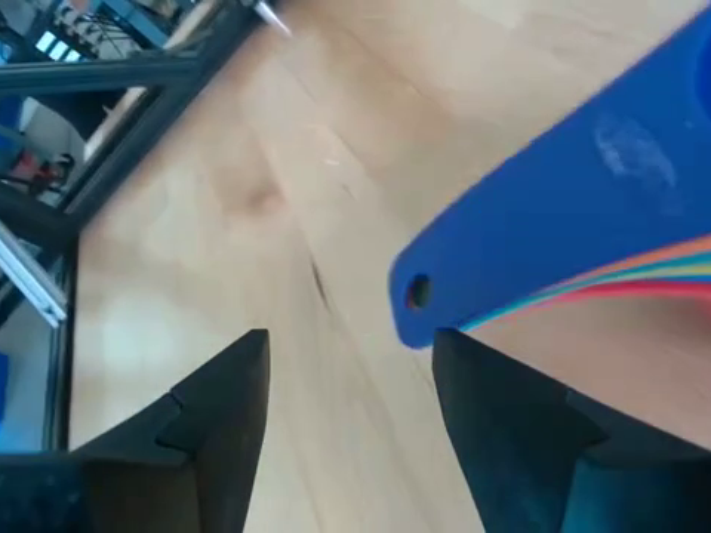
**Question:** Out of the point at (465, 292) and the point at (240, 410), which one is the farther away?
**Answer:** The point at (465, 292)

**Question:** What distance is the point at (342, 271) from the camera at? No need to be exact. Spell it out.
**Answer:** Twenty-two centimetres

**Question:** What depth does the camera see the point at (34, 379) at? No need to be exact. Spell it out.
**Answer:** Forty centimetres

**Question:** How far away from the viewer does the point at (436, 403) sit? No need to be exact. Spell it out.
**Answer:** Seventeen centimetres

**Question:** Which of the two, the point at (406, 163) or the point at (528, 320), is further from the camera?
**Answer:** The point at (406, 163)

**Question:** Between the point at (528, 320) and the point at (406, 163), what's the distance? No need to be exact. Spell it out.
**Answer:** Ten centimetres

